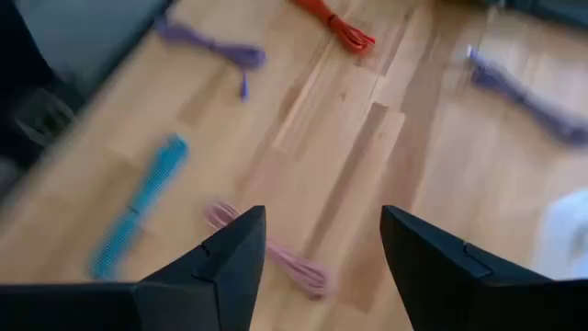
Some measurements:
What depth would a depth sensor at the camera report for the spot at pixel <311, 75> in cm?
Approximately 39.0cm.

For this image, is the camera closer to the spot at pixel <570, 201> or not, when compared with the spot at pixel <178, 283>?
nope

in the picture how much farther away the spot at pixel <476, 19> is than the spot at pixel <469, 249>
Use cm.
Depth difference is 35.0cm.

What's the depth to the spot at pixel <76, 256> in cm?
Estimated at 31.7cm.

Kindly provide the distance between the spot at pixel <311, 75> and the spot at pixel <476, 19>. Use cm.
Somewhere around 25.5cm.

